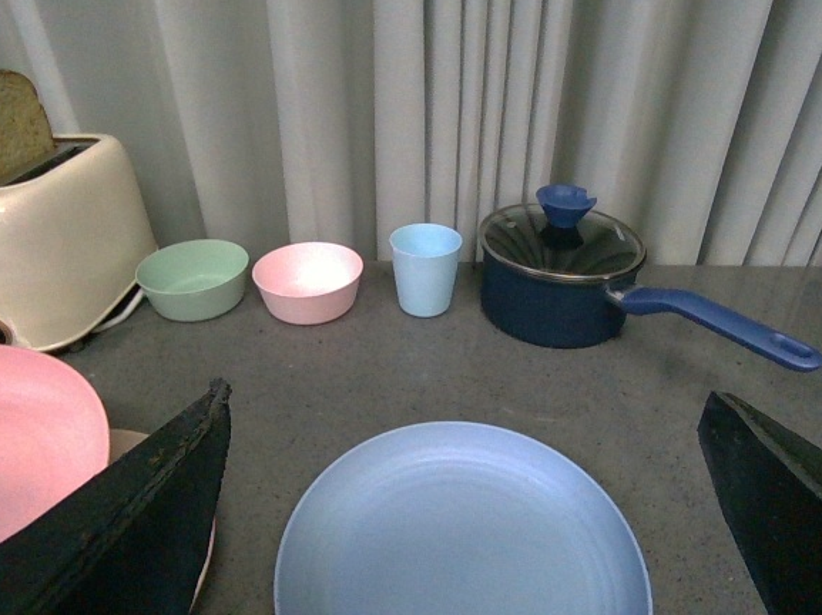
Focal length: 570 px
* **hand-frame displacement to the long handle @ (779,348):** 26 cm right, 18 cm down and 26 cm forward.
